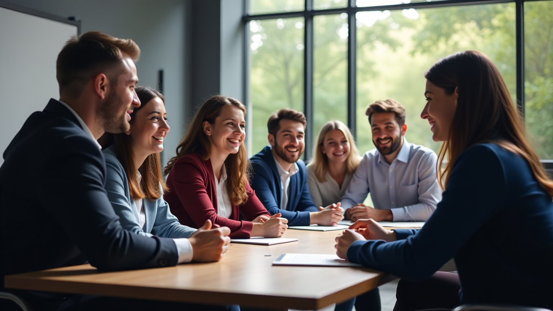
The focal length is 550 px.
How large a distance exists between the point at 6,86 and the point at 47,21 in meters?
0.59

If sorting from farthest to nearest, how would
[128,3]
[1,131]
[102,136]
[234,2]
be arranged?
[234,2] > [128,3] > [1,131] > [102,136]

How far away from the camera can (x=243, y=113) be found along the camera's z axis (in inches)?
122

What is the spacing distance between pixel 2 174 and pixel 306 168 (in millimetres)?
2792

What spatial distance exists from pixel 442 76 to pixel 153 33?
13.1 ft

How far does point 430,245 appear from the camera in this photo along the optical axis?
151 cm

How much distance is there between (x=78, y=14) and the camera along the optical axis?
4266 mm

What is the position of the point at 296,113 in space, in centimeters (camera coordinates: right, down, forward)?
(14, -30, 393)

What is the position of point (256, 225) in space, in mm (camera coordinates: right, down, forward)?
(-91, 323, 2545)

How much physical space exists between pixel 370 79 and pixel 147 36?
2253mm

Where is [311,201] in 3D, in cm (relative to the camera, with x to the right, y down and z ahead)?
(24, 32, 384)

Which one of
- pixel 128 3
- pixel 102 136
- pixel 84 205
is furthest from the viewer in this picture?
pixel 128 3

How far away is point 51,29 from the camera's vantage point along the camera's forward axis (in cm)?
392

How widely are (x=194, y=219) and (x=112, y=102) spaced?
99cm

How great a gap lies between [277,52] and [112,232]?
472cm

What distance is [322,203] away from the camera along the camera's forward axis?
4082mm

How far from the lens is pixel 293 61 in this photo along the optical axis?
5902 mm

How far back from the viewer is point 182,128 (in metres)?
5.61

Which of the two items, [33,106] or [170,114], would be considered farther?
[170,114]

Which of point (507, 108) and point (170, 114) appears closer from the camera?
point (507, 108)

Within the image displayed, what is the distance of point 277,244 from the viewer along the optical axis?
230cm

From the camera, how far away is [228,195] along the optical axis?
9.66ft

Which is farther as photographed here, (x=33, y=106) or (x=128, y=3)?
(x=128, y=3)
